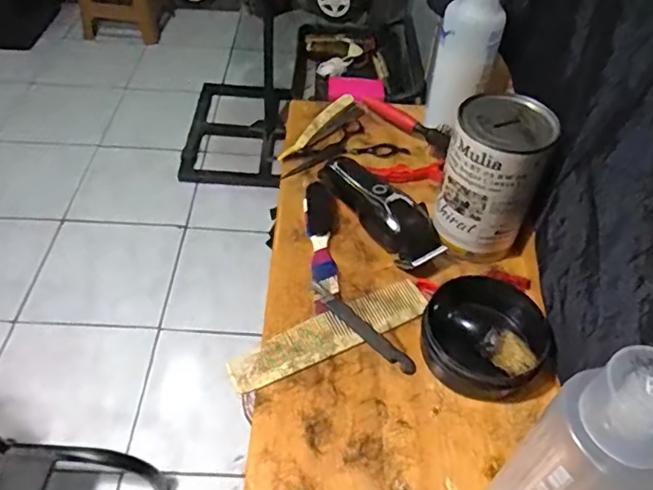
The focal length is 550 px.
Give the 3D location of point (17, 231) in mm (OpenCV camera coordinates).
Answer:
(-1006, -44, 1776)

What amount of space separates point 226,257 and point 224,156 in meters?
0.554

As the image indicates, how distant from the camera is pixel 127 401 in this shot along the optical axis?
4.582 ft

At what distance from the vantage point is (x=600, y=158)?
415mm

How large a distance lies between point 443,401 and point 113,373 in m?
1.217

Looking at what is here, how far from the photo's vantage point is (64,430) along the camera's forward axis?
1.338 metres

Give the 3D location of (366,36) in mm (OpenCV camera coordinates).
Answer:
(106, -557, 1458)

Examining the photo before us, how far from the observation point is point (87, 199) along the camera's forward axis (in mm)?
1914

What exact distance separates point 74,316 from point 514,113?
1.397 m

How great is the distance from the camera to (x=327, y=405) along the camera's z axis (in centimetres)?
43.5

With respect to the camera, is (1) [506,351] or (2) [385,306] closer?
(1) [506,351]

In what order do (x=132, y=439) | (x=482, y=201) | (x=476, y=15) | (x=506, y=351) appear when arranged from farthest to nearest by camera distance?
(x=132, y=439) → (x=476, y=15) → (x=482, y=201) → (x=506, y=351)

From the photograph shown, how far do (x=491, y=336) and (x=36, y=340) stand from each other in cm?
138.6

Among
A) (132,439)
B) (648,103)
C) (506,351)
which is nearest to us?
(648,103)

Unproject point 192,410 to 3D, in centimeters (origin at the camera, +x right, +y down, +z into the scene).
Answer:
(-36.1, 44.5, 146.8)

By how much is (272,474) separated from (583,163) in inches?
13.30

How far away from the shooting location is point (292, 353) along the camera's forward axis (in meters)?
0.460

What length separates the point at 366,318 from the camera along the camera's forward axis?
48.5 centimetres

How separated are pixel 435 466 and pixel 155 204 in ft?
5.824

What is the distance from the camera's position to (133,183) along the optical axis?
6.571ft

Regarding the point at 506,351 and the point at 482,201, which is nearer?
the point at 506,351

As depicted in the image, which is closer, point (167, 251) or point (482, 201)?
point (482, 201)

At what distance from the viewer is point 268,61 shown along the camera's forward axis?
2195 millimetres
